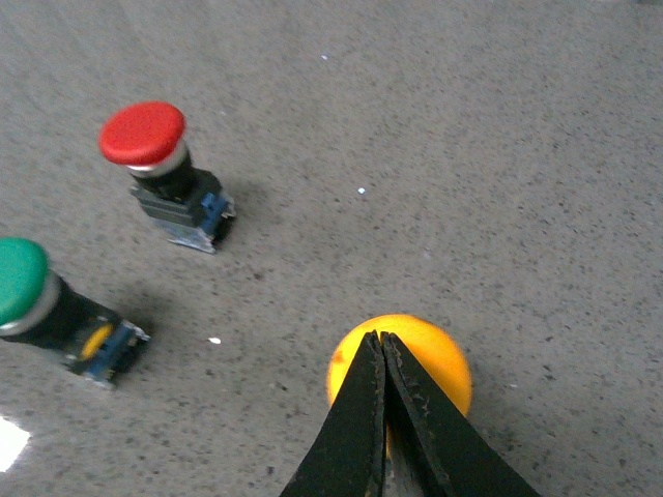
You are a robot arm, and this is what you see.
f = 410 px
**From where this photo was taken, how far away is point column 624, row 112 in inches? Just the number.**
10.3

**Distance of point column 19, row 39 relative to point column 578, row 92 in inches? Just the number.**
19.2

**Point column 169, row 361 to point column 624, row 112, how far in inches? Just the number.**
12.2

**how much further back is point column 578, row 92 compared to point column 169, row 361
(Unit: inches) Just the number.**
3.0

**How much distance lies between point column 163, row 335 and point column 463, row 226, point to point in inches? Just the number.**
6.6

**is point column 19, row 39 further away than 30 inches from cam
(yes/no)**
No.

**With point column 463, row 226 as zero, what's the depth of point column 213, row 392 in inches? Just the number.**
-1.5

